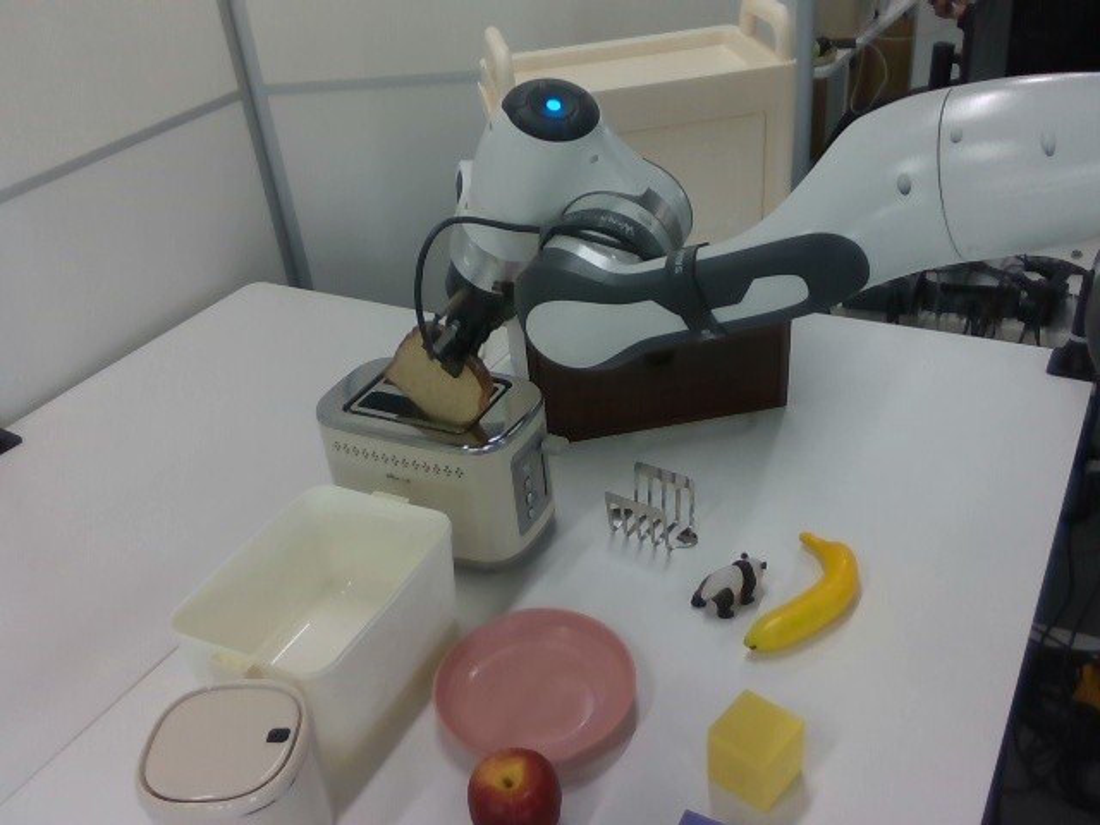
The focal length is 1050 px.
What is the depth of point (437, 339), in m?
0.957
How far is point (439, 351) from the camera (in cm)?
95.5
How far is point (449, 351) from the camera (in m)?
0.956
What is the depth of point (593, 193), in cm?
79.4
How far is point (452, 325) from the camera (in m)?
0.957
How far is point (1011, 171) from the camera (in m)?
0.606
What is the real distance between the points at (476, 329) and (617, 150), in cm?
25.5
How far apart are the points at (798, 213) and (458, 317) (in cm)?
37.1
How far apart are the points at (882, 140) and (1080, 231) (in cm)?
12.8
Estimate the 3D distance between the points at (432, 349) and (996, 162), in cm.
51.3
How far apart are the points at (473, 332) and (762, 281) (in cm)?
36.8
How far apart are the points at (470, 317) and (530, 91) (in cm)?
23.0
